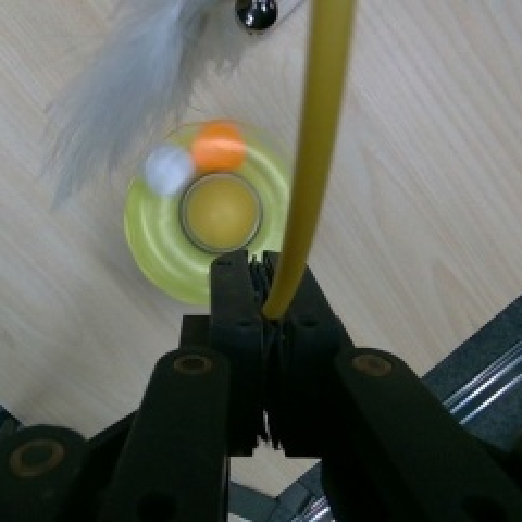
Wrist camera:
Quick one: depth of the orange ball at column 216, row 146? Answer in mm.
204 mm
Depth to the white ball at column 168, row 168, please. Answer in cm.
20.5 cm
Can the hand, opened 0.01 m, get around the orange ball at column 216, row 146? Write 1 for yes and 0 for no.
0
